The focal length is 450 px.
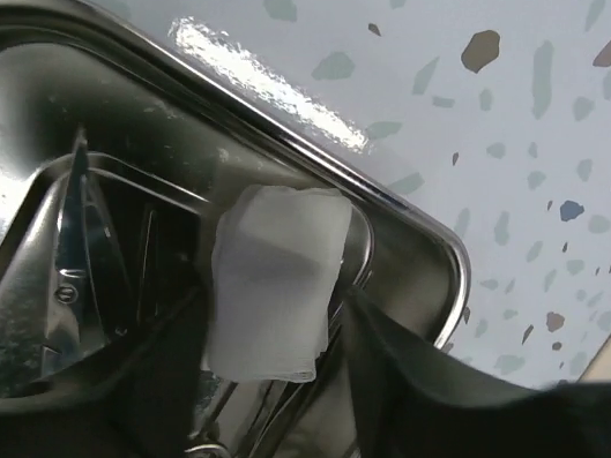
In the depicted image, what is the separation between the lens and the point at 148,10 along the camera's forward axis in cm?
11.8

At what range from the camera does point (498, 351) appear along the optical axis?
25.0 cm

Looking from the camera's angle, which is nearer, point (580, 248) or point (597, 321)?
point (580, 248)

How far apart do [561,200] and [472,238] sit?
0.058 m

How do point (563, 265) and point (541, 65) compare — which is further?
point (563, 265)

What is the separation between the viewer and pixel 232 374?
5.72 inches

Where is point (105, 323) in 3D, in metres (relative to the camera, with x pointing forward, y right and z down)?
(0.143, -0.064, 0.030)

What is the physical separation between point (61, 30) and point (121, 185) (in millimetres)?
43

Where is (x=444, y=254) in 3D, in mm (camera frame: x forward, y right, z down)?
(139, 43, 8)

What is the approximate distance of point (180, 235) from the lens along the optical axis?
0.470ft

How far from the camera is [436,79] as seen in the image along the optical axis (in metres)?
0.164

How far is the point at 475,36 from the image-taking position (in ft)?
0.540

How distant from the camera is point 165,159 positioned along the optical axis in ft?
0.435

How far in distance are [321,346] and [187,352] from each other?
0.057 m

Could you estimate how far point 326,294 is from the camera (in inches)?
5.84

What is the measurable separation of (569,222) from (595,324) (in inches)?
3.71

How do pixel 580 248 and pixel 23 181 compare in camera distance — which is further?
pixel 580 248
